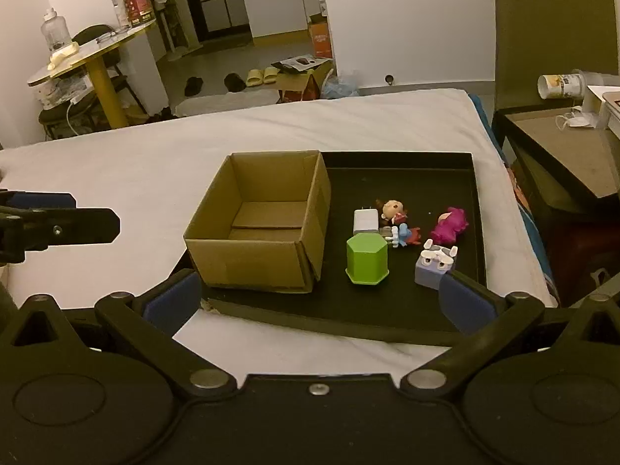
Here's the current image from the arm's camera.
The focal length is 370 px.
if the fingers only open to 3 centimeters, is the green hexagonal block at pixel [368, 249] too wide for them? yes
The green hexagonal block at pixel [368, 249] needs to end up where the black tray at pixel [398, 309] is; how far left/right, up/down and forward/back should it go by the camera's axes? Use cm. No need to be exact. right by 4 centimeters, then down by 7 centimeters, then back by 1 centimeter
